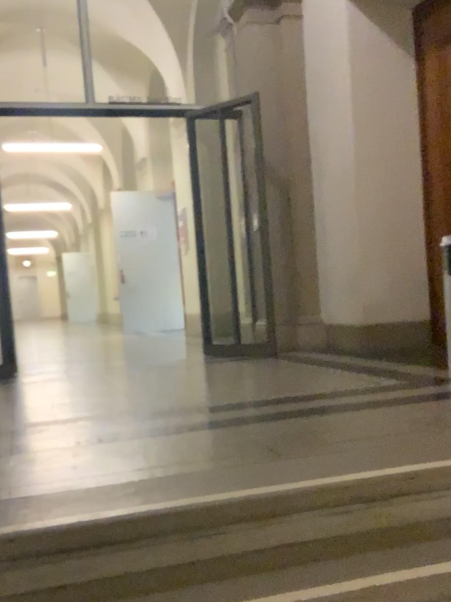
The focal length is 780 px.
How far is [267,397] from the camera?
3515 millimetres

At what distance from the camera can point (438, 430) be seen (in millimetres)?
2526

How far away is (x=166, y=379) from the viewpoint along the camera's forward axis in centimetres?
435

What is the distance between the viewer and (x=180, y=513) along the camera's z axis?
1.88m

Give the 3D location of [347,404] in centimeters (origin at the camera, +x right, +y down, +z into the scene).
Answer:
(50, 43, 317)

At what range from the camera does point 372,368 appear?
4222mm

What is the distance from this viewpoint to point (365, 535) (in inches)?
78.3

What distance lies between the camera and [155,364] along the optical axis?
4.95 meters

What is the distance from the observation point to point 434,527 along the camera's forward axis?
202 centimetres

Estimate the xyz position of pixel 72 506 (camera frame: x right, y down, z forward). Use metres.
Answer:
(-0.38, 0.51, 1.94)

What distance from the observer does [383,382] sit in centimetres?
368

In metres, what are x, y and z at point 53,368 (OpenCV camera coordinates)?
(-1.10, 0.43, 5.05)
